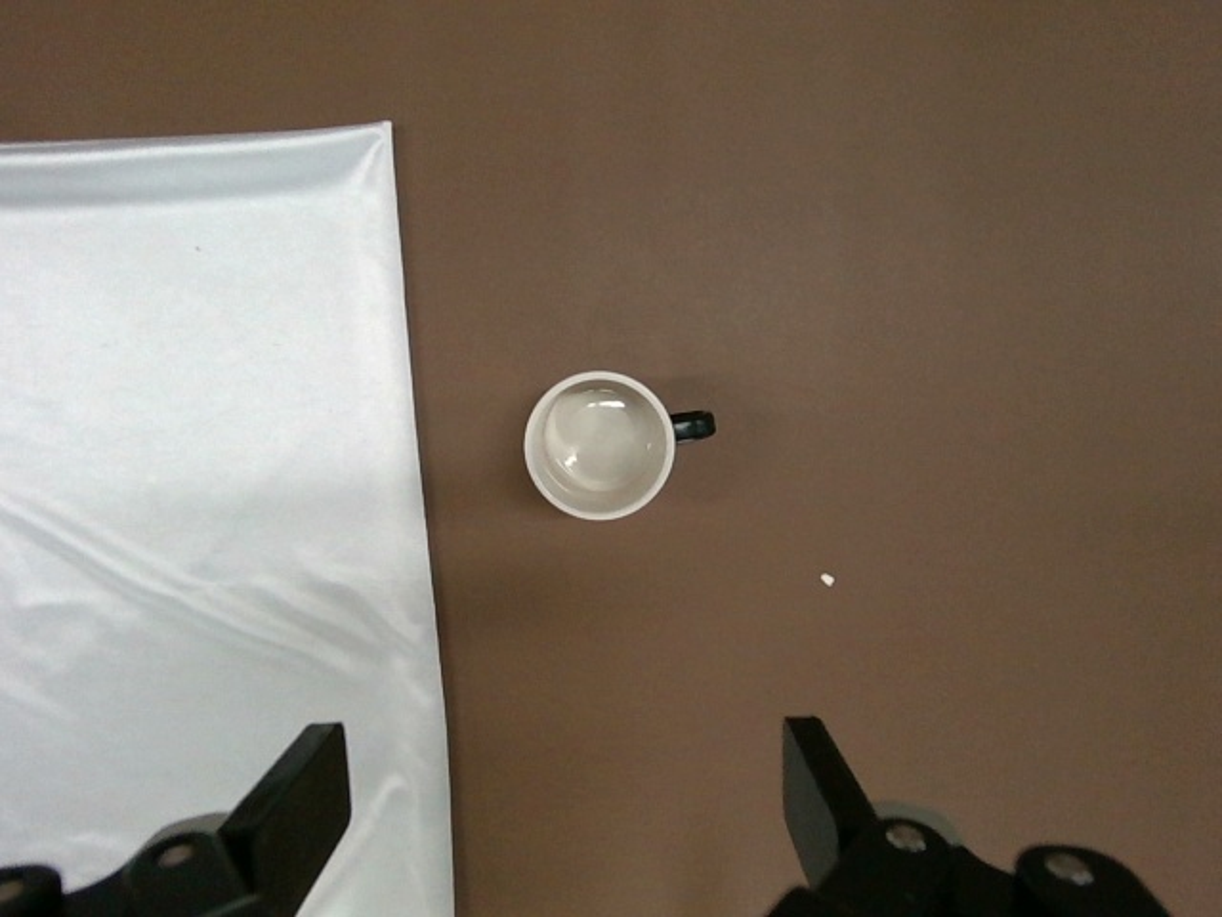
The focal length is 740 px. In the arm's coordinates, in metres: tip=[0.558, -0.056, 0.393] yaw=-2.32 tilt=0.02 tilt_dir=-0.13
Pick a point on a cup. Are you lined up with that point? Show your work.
Cup: at (604, 438)
Where the gripper would land: (600, 497)
Gap right in the picture ≈ 0.002 m
Gap up in the picture ≈ 0.039 m
Picture right, in the arm's axes = (cos(yaw), sin(yaw)) = (cos(-2.32), sin(-2.32)) = (-0.681, -0.732)
Picture up, in the arm's axes = (-sin(yaw), cos(yaw)) = (0.732, -0.681)
Move = gap right × picture right + gap up × picture up = 0.002 × (-0.681, -0.732) + 0.039 × (0.732, -0.681) = (0.027, -0.028) m
New position = tip + move = (0.558, -0.056) + (0.027, -0.028) = (0.585, -0.084) m
Length of the move = √(0.027² + (-0.028)²) = 0.039 m
Lined up (within 0.02 m)? 0.039 ≥ 0.02, so no
